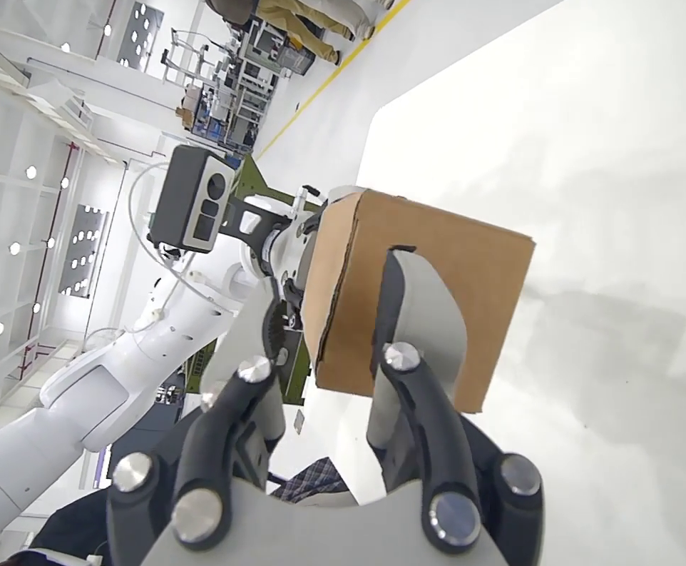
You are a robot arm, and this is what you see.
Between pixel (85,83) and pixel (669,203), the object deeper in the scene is pixel (85,83).
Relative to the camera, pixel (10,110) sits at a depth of 4.22 m.
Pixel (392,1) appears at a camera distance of 2.19 m.
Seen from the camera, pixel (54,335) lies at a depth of 5.48 m.
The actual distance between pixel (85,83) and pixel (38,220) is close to 2.45 m.
